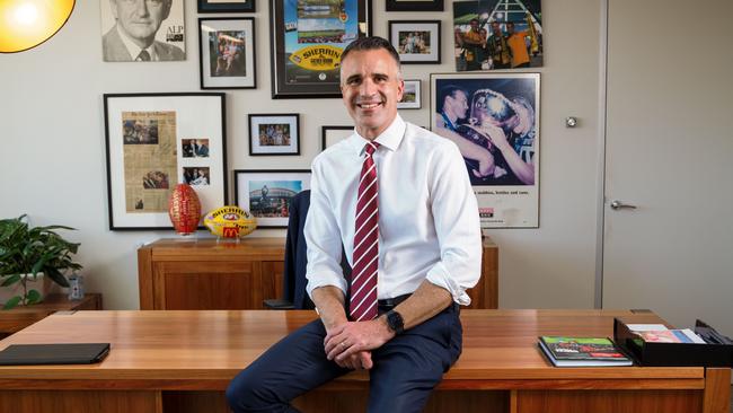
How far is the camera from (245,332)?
2.15 metres

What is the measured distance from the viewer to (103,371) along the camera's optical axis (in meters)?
1.80

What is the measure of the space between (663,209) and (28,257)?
364 cm

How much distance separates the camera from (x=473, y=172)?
4.06 meters

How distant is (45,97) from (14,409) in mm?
2632

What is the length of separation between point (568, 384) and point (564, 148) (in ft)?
8.13

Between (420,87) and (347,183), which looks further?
(420,87)

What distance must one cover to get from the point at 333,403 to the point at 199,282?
6.28 ft

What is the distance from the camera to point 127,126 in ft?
13.2

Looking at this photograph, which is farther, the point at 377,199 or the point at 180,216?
the point at 180,216

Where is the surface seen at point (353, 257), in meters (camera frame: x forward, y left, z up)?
(2.00, 0.04, -0.15)

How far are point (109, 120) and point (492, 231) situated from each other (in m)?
2.37

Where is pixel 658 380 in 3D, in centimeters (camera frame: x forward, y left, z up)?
(179, -77, -46)

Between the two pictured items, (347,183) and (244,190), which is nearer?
(347,183)

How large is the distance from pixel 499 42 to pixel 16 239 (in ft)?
9.63

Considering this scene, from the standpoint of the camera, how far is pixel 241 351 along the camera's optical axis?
1.95m

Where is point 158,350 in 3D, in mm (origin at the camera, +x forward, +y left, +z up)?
(1960, 601, -415)

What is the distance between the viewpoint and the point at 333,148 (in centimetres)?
222

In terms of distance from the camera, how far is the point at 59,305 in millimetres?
3727

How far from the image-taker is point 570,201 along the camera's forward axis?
4070 mm

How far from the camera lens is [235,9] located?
396cm
